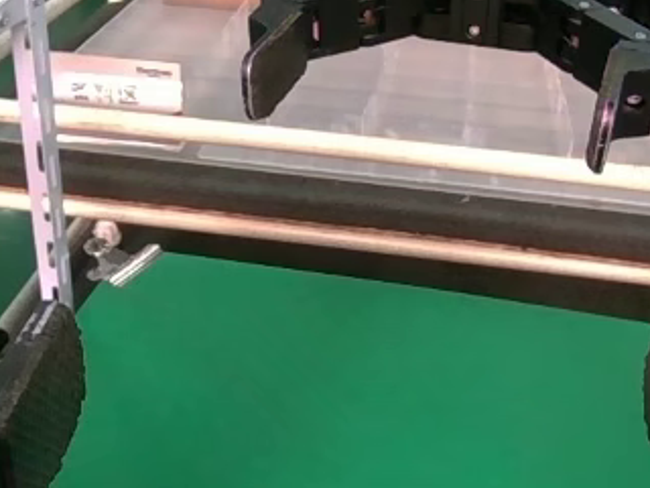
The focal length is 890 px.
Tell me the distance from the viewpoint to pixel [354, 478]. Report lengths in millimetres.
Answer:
about 616 mm
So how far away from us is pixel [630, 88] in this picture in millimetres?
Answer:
about 261 mm
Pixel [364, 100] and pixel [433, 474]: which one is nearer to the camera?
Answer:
pixel [433, 474]
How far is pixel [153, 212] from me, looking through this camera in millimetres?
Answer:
about 1063 mm
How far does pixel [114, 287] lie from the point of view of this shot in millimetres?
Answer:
about 793 mm
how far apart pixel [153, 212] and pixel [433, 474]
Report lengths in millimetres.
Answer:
about 560 mm
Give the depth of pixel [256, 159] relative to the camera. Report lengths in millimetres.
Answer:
about 1072 mm
